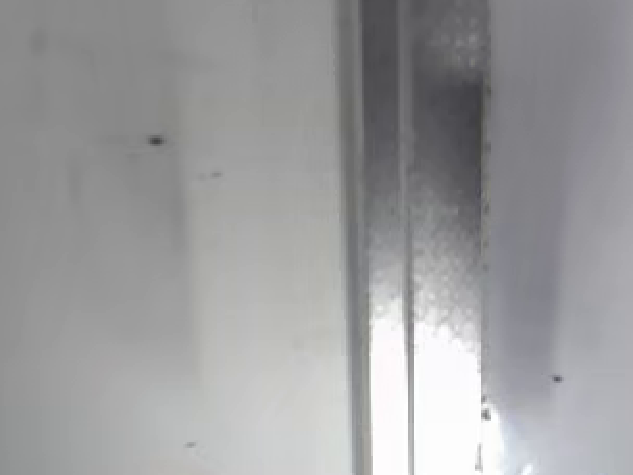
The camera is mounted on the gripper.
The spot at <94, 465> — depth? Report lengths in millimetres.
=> Close to 155 mm.
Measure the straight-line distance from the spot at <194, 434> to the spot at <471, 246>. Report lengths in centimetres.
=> About 5.0 cm apart.
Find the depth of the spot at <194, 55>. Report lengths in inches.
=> Estimated at 5.4 in.
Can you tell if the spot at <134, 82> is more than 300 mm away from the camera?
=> no
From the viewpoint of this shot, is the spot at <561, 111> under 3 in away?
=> no
